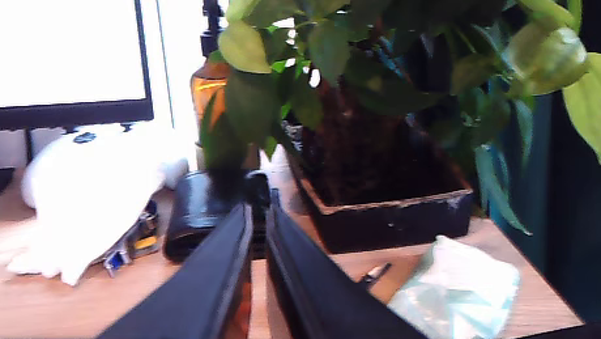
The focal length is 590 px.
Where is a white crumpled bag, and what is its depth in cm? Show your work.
Location: (457, 292)
Endpoints: (419, 263), (504, 327)
Size in pixels = √((504 − 419)² + (327 − 263)²) = 106 px
Actual size ≈ 7.3 cm
Distance = focal length × actual size / size in pixels = 590 × 7.3 / 106 = 40.6 cm
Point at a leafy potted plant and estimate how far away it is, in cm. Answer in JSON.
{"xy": [397, 3], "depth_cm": 39.5}
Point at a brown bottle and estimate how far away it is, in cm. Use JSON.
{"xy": [211, 88], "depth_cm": 53.2}
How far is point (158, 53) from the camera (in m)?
0.603
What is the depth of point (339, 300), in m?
0.089
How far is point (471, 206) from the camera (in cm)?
45.5
